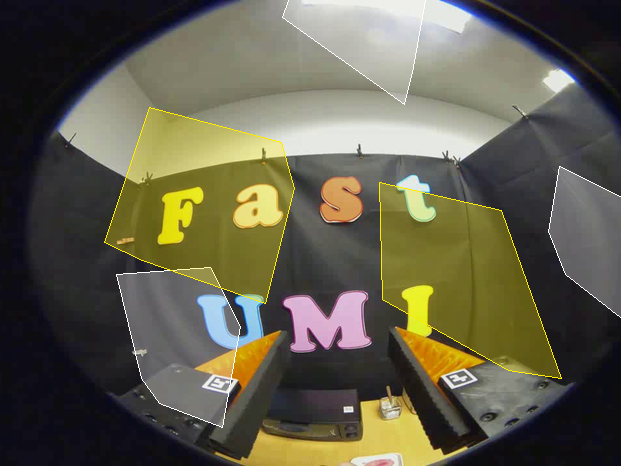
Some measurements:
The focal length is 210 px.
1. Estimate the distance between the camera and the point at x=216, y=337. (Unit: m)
0.756
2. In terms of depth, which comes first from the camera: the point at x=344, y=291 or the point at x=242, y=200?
point at x=344, y=291
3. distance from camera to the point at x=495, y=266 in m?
0.645
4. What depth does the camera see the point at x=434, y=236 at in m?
0.805
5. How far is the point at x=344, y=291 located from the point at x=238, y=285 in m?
0.434
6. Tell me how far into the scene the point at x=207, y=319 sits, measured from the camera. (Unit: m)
0.776
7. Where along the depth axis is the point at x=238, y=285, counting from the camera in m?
0.811
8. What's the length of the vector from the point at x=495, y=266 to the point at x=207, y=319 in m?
1.337
